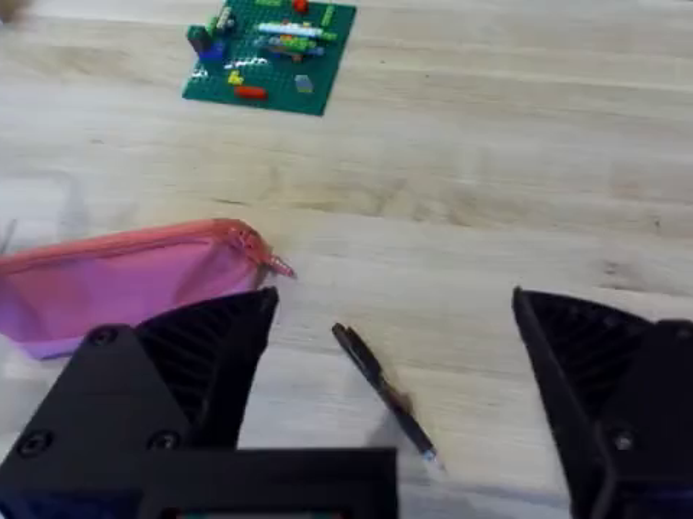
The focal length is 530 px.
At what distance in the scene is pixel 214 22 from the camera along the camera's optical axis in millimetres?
613

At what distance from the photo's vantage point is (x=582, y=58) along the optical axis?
543mm

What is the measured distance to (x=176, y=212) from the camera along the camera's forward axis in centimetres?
53.3

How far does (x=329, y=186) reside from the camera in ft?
1.710

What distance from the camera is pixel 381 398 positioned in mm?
431

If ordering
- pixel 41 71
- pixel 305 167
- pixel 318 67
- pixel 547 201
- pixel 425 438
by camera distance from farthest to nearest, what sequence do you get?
1. pixel 41 71
2. pixel 318 67
3. pixel 305 167
4. pixel 547 201
5. pixel 425 438

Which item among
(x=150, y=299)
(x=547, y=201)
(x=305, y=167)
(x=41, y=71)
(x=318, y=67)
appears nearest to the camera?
(x=150, y=299)

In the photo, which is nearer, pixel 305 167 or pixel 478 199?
pixel 478 199

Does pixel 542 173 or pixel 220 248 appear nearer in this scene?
pixel 220 248

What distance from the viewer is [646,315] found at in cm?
42.6

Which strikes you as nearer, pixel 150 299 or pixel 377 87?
pixel 150 299

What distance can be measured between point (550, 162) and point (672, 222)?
0.400 ft

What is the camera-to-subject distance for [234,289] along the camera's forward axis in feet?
1.518

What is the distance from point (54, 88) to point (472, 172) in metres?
0.481

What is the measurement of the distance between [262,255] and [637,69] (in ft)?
1.409

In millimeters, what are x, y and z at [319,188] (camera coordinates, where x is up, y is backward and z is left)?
(70, -522, 26)

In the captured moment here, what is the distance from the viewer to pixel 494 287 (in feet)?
1.494

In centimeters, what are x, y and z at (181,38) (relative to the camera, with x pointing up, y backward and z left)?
(26.0, -63.2, 19.2)

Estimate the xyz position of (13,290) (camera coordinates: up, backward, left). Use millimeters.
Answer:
(-24, -427, 254)

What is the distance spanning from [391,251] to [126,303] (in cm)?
22.6

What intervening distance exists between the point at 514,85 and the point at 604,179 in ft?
0.459

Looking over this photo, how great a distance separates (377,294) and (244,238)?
124mm

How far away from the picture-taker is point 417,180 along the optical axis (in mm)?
510
